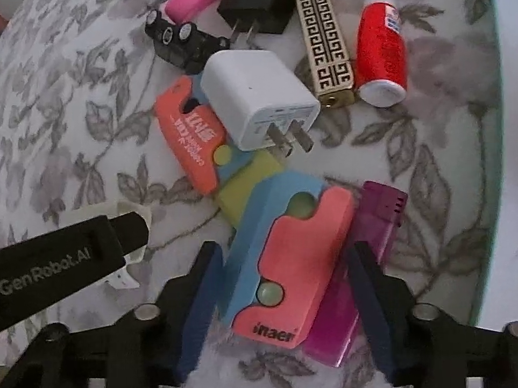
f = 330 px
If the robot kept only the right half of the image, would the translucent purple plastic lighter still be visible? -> yes
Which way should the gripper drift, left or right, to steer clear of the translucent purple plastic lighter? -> left
